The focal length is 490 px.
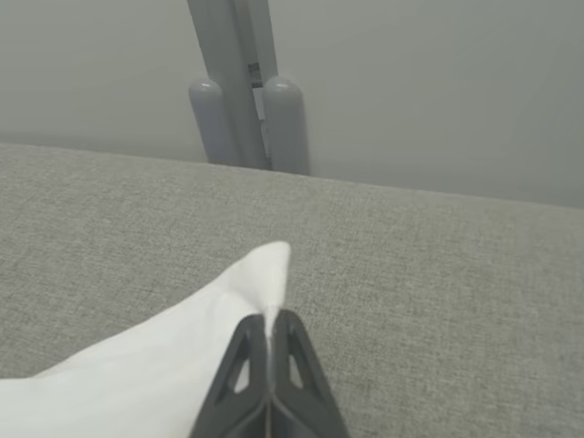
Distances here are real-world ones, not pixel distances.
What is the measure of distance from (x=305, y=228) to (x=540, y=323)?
8.5cm

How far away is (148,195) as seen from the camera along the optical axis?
0.215 m

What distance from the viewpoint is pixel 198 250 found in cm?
18.2

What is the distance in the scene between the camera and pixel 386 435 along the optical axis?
0.398ft

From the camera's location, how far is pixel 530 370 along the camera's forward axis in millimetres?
133

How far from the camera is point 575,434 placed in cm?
11.9

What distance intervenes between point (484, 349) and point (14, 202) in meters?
0.207

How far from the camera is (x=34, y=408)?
138 mm

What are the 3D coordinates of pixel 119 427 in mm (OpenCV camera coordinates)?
(-50, 60, 132)

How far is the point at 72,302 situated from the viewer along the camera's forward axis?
16.8cm

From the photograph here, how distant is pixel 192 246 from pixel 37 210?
0.083m

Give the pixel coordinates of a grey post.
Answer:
[223, 19]

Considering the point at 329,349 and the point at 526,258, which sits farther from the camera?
the point at 526,258

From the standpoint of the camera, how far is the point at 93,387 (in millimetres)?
141

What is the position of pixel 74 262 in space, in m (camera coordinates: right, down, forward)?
(-0.084, 0.017, 0.184)

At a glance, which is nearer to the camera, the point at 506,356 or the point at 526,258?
the point at 506,356
